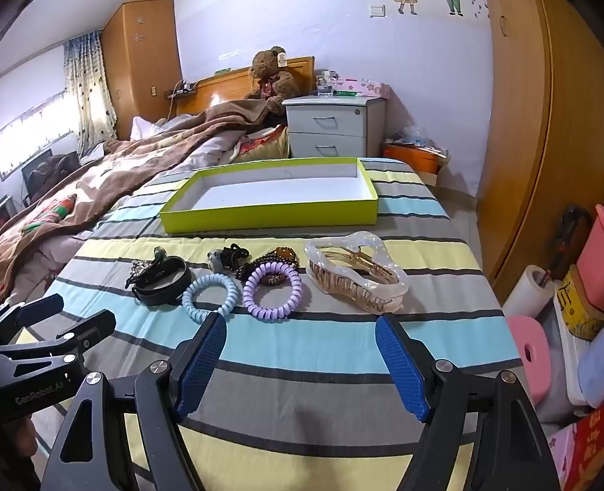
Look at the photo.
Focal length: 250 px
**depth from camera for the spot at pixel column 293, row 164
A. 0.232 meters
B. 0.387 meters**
B

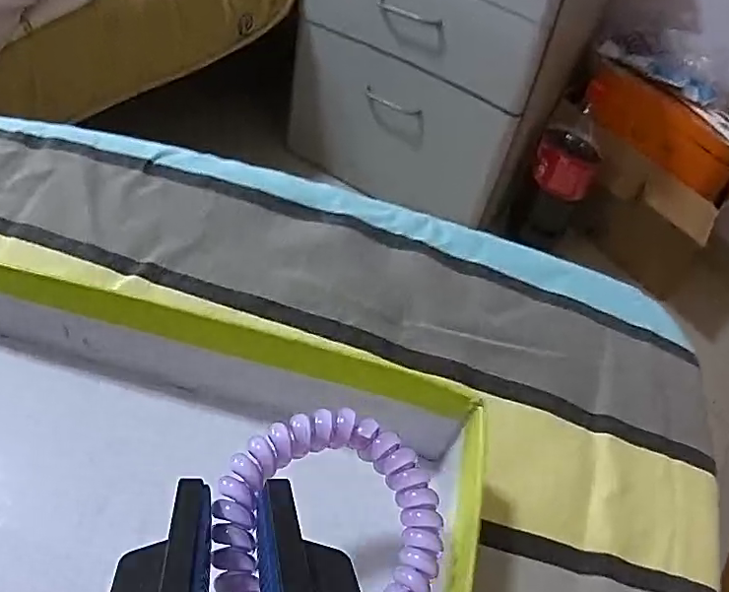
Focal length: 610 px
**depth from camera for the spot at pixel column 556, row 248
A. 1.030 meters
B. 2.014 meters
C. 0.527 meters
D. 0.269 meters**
A

